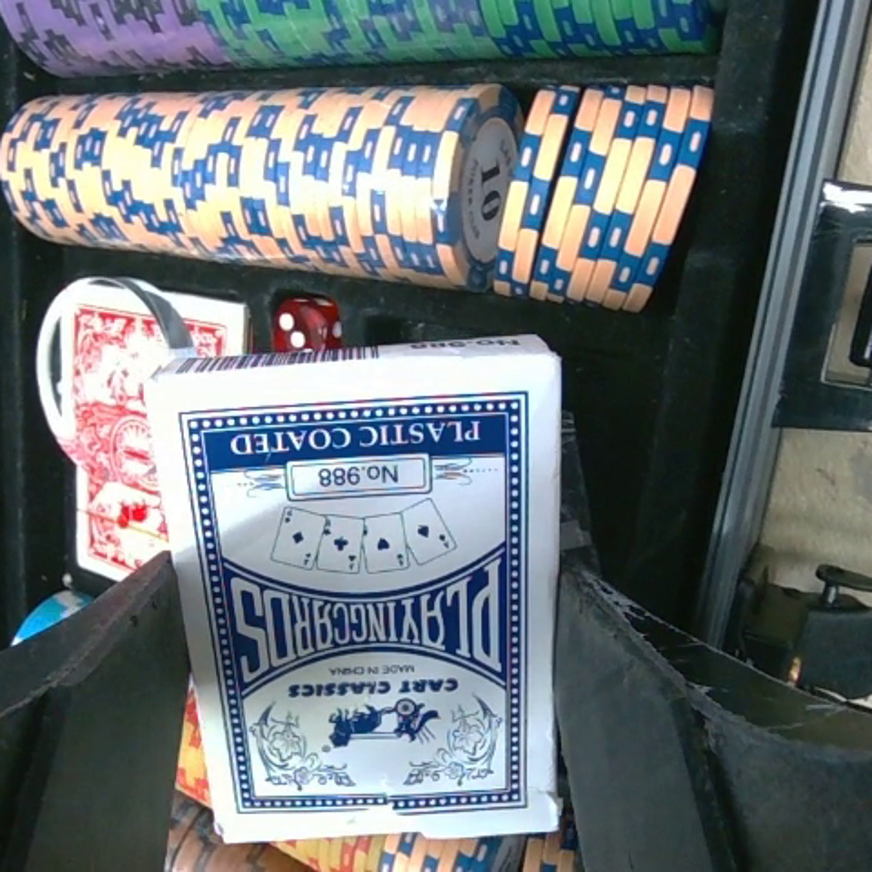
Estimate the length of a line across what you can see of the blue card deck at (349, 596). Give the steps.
Physical span ~ 5.1 cm
Opposite edges: (182, 608), (555, 583)
Span in pixels = sqrt((555 - 182)**2 + (608 - 583)**2) = 374 px
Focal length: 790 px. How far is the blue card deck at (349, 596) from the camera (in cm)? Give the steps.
Depth = focal length * physical span / span in pixels = 790 * 5.1 / 374 = 10.8 cm
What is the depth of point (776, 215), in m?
0.113
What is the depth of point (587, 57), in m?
0.142
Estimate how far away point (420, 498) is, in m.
0.102
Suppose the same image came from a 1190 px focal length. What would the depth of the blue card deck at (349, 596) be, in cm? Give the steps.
Depth = focal length * physical span / span in pixels = 1190 * 5.1 / 374 = 16.2 cm
